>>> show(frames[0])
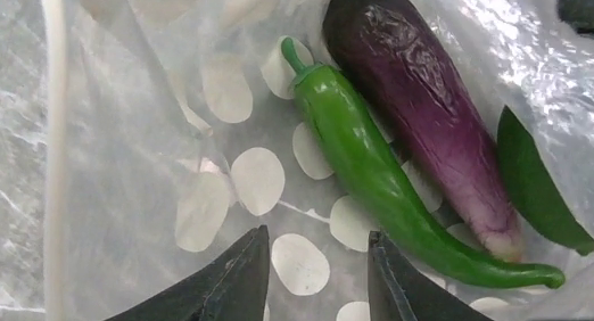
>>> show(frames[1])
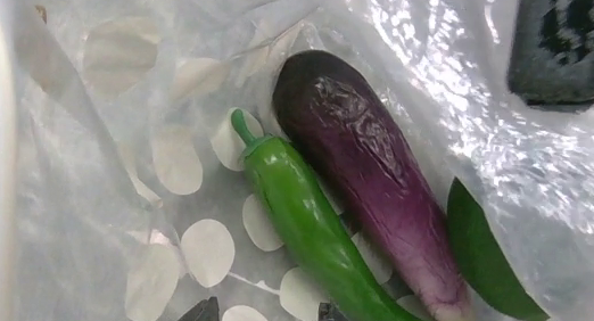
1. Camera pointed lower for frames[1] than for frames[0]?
no
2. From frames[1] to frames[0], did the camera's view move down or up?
down
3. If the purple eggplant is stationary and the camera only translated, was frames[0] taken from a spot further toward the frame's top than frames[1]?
no
